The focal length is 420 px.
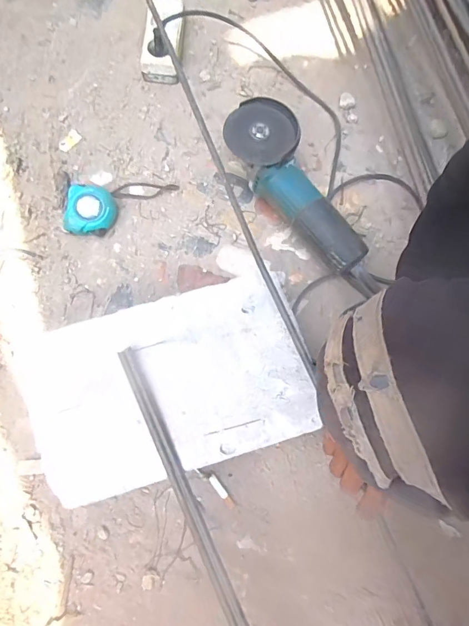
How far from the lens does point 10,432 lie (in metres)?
0.562

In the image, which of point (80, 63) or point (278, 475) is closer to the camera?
point (278, 475)

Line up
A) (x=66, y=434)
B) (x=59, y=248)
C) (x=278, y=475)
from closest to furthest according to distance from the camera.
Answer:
(x=66, y=434), (x=278, y=475), (x=59, y=248)

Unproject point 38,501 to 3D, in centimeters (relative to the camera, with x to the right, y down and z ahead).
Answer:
(-25.1, 24.1, 53.5)

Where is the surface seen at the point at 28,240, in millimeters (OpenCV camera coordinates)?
(-310, -109, 629)

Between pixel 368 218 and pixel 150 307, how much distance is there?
0.363 meters

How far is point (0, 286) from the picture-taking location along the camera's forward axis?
0.610 meters

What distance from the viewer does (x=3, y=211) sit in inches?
25.04

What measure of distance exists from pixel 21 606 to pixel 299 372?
42.9 centimetres

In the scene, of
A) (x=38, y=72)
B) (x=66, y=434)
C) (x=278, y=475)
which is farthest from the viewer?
(x=38, y=72)

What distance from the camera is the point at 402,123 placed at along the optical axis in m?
0.617

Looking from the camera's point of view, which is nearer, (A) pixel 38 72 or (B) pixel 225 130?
(B) pixel 225 130

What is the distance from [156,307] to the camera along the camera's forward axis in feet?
1.645

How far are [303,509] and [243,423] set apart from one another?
0.168 m

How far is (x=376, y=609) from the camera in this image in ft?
1.696

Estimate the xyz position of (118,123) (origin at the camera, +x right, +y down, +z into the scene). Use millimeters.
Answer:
(-189, -310, 684)

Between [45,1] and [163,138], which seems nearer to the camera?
[163,138]

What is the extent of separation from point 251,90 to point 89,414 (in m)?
0.570

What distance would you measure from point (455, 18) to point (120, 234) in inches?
23.73

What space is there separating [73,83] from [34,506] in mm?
653

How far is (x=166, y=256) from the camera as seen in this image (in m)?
0.627

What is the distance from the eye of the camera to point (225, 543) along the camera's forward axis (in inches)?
20.92

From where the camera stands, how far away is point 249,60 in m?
0.707
